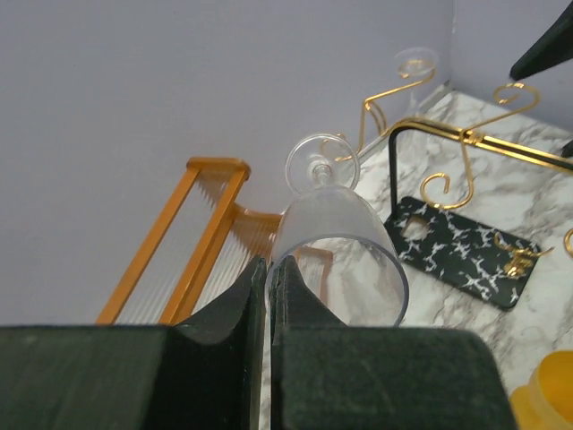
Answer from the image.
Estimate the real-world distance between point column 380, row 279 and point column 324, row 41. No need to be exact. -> roughly 60 cm
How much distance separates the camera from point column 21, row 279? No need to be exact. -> 55 cm from the camera.
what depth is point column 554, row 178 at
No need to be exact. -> Point column 554, row 178 sits about 69 cm away.
